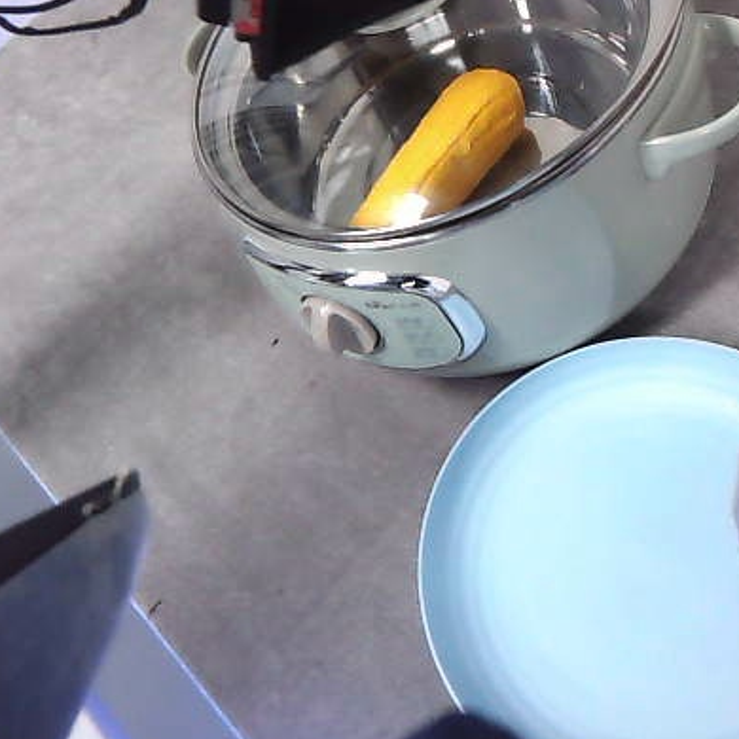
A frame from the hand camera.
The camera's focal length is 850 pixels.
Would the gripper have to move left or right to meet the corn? right
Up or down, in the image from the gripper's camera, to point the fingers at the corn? up
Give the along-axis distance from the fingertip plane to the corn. 31.7 cm
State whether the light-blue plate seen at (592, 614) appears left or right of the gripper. right
